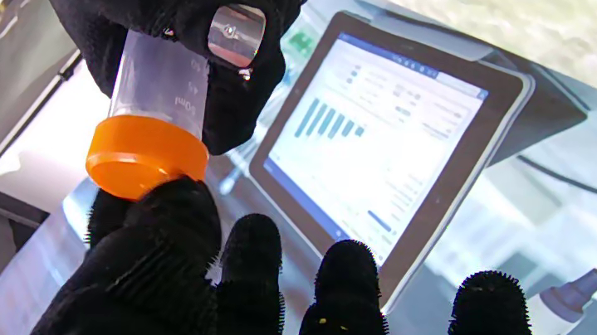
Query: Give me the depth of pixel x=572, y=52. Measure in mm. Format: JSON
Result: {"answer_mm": 487}
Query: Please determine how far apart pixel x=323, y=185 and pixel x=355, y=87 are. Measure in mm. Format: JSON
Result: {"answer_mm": 194}
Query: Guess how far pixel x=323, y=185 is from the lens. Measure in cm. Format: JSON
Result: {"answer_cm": 78.7}
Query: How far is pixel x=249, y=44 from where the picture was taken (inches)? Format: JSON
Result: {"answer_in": 5.3}
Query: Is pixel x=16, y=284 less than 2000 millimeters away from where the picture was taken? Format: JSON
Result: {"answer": true}
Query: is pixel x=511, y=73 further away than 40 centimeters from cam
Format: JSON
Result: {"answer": true}
